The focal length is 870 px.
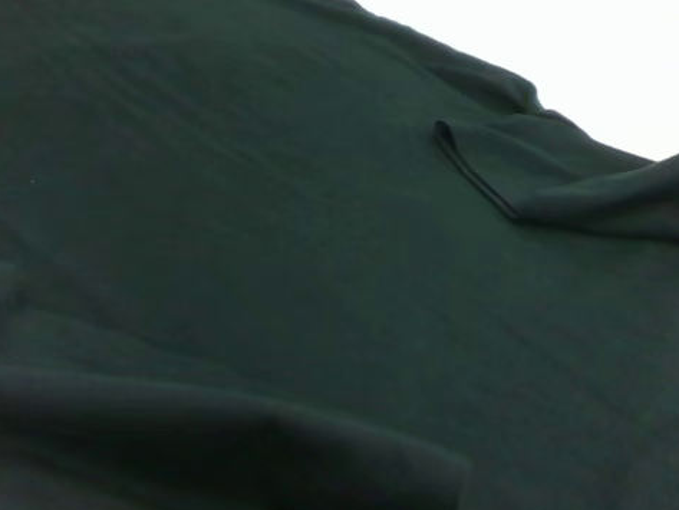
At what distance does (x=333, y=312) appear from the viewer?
1.160 feet

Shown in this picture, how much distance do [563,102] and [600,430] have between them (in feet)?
1.10

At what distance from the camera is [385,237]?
0.41m

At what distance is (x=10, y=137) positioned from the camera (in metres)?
0.40

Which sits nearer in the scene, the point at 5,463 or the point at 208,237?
the point at 5,463

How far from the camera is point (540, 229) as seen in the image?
0.46 metres

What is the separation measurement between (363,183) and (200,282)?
0.13 m

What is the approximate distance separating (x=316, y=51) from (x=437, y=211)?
0.18 m

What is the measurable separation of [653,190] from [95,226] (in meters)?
0.29

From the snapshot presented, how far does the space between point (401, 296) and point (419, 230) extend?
0.190 ft

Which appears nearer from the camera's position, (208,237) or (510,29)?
(208,237)

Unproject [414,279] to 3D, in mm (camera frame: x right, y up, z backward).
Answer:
(33, -11, -389)

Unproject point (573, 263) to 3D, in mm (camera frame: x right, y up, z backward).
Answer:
(113, -4, -435)

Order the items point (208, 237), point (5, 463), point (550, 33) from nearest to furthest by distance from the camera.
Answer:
point (5, 463) < point (208, 237) < point (550, 33)

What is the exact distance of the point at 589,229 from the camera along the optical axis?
1.514 feet

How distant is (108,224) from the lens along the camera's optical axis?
363 mm

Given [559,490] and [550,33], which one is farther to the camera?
[550,33]

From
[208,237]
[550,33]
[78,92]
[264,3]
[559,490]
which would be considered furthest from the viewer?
[550,33]

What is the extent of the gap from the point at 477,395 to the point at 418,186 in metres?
0.15

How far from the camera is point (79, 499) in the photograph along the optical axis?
0.822ft

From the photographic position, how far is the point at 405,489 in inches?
10.82

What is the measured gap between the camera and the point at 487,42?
68.9 centimetres

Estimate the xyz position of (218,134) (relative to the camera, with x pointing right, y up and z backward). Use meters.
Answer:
(-0.063, 0.063, -0.454)
